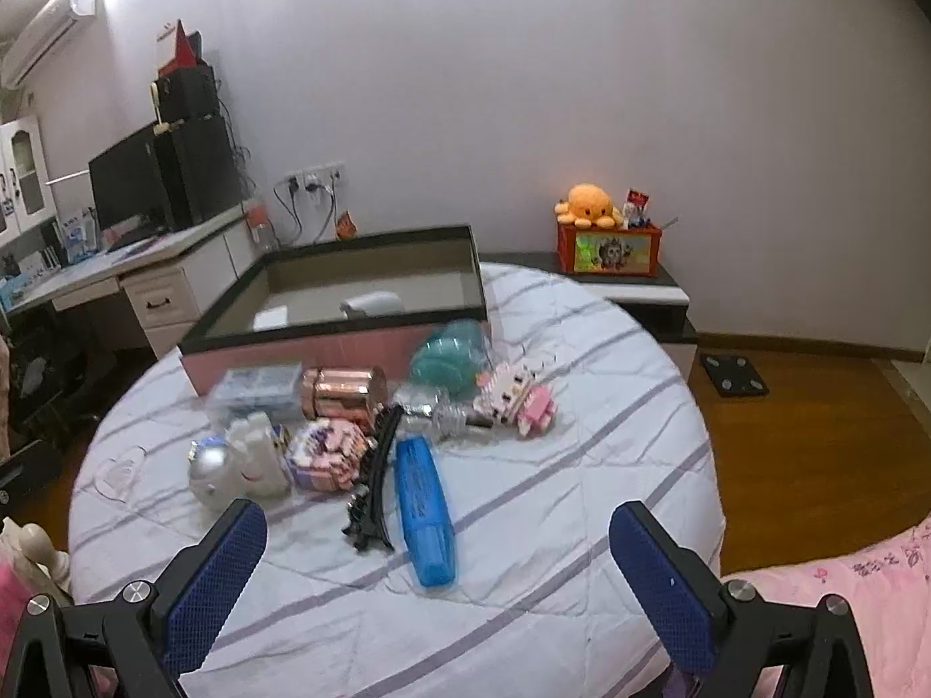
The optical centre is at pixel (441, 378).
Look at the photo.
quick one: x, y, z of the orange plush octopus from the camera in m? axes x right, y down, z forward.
(0.462, -0.544, 1.085)
